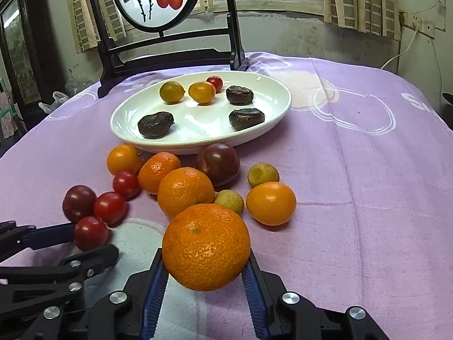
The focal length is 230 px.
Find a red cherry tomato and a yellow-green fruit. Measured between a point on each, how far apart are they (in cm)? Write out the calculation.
Red cherry tomato: at (91, 232), depth ≈ 17.4 cm
Yellow-green fruit: at (227, 199), depth ≈ 18.0 cm
Gap across the image ≈ 11.6 cm
Depth gap = 18.0 - 17.4 = 0.6 cm
Straight-line distance = √(gap across the image² + depth gap²) = √(11.6² + 0.6²) = 11.6 cm
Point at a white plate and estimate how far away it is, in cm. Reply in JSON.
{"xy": [199, 126], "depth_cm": 29.4}
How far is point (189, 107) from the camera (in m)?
0.34
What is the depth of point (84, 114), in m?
0.42
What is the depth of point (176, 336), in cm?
13.1
